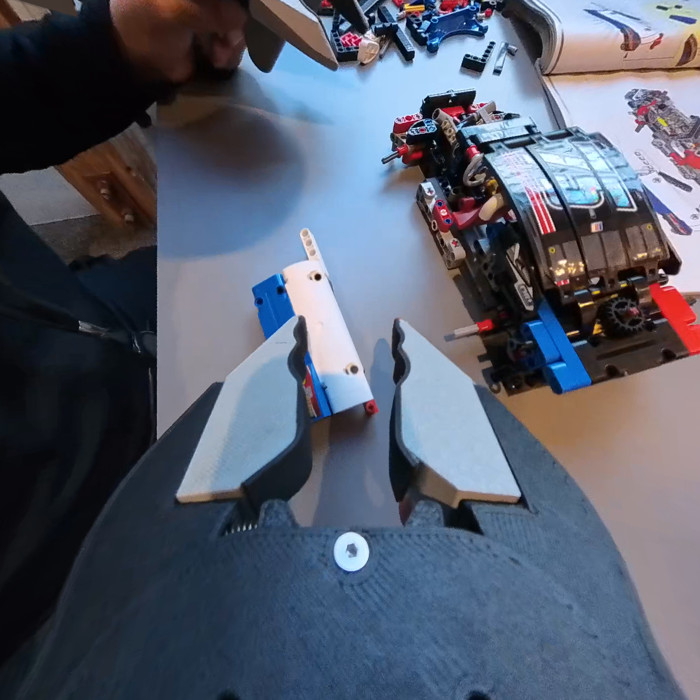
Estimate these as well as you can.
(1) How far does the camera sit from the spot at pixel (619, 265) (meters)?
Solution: 0.150 m
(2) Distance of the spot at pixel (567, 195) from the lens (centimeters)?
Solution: 15.2 cm
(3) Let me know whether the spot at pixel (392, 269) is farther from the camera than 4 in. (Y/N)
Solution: Y
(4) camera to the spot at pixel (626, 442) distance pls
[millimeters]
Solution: 178 mm
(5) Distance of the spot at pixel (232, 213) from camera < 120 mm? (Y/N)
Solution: N
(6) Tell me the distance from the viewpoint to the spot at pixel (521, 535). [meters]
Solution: 0.056 m
